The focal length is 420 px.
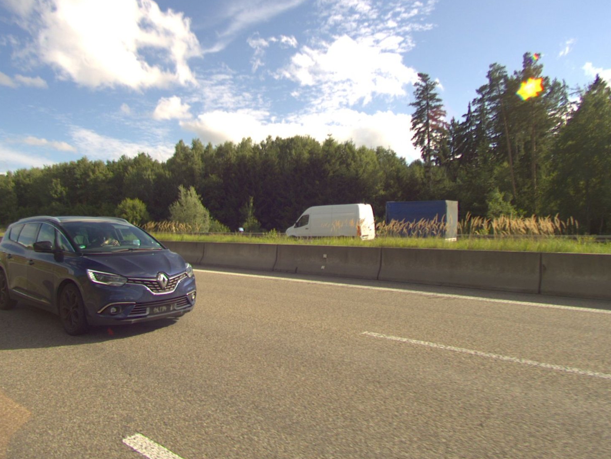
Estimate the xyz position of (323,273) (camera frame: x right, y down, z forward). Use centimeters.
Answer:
(49, 119, 1187)

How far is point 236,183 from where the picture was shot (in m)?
75.1

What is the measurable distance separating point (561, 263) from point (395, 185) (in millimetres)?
57300

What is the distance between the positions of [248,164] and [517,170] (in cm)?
4327

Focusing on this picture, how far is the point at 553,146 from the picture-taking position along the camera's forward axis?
5371cm

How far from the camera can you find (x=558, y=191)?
5344cm

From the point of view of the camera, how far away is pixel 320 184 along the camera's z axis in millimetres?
67881

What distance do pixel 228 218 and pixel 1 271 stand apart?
67.6 metres

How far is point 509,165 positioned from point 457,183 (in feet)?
39.7

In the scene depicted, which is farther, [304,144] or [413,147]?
[304,144]

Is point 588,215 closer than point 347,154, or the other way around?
point 588,215

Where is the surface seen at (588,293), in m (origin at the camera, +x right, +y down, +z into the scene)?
(5.27, 1.15, 8.40)

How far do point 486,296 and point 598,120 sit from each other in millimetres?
54507

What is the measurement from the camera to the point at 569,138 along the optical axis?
52147 mm

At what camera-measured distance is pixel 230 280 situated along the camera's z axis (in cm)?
1126

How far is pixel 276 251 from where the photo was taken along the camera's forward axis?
1311 cm

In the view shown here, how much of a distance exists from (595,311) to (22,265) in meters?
9.50

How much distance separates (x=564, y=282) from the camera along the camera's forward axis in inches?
343

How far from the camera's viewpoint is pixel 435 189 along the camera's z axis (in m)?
62.6

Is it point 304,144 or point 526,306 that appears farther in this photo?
point 304,144

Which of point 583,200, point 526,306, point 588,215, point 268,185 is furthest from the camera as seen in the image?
point 268,185

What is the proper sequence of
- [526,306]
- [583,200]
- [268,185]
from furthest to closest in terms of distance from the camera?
1. [268,185]
2. [583,200]
3. [526,306]

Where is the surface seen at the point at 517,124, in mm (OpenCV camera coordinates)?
(31703, -15359, 66008)
